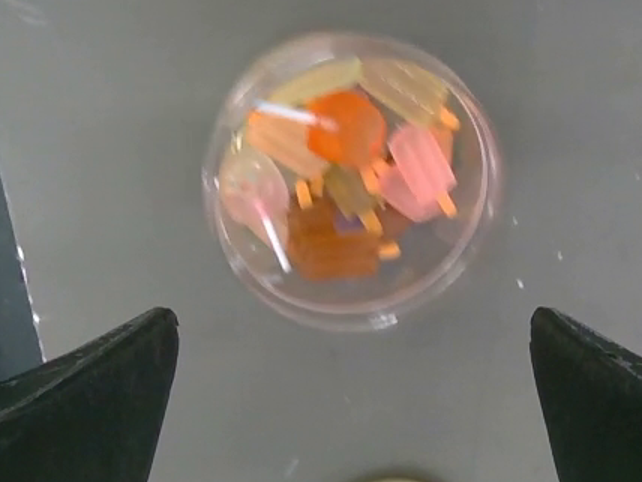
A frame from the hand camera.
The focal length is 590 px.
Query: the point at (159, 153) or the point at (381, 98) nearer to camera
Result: point at (381, 98)
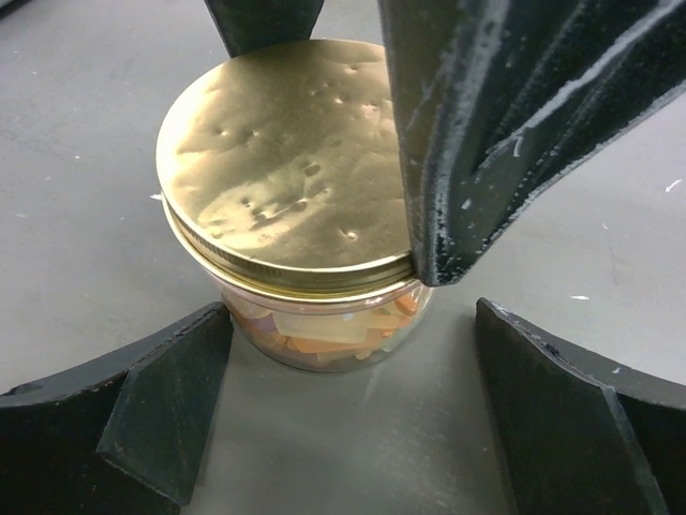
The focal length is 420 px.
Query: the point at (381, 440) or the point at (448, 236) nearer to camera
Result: point at (448, 236)
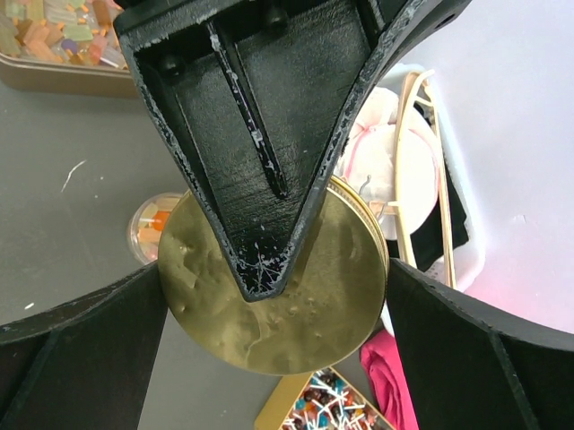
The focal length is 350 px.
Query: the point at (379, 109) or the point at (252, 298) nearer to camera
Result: point at (252, 298)
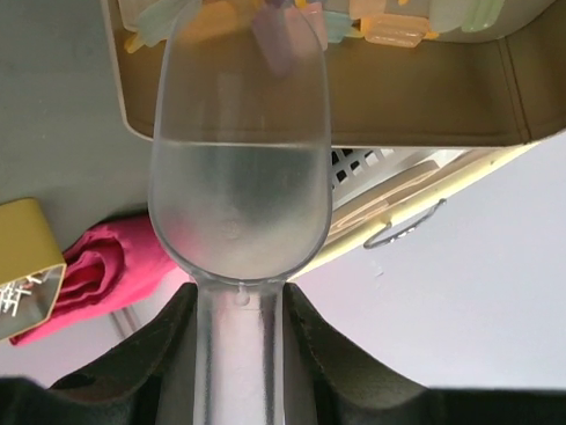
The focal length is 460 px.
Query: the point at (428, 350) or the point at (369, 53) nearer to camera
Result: point at (369, 53)
